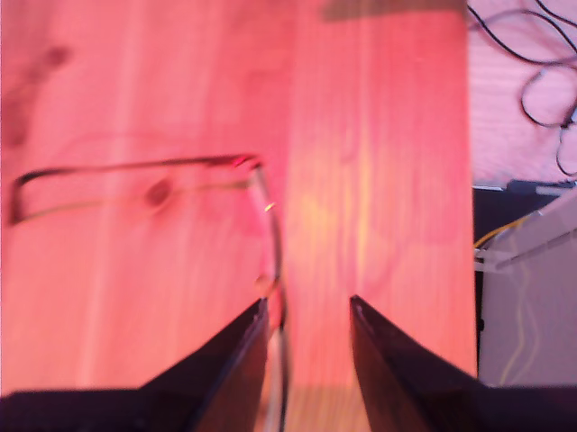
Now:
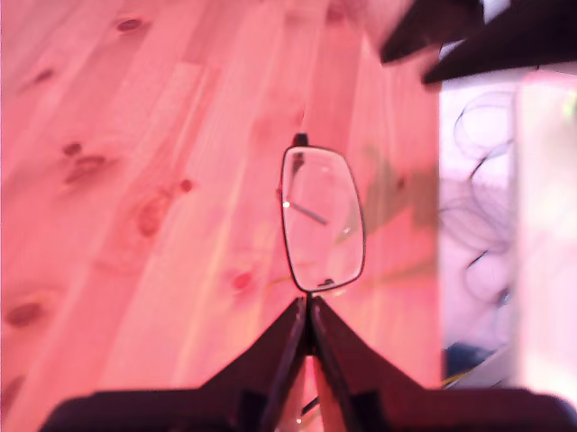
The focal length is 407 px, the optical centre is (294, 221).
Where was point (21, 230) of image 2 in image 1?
out of view
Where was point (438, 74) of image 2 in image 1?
moved
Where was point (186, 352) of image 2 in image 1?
[96, 309]
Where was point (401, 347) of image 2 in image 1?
[410, 256]
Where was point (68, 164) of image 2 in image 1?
out of view
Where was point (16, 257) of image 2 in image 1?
out of view
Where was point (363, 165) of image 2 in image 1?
out of view
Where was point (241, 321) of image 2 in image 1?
[165, 254]
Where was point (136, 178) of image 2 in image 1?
out of view
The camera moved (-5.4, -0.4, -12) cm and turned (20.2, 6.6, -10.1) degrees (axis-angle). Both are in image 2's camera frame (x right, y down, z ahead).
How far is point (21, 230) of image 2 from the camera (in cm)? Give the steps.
Same point in image 1: out of view, so can't triangulate
Estimated depth ≈ 32.2 cm
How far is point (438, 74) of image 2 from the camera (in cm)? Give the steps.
Same point in image 1: it moved, so can't triangulate
Estimated depth ≈ 17.1 cm
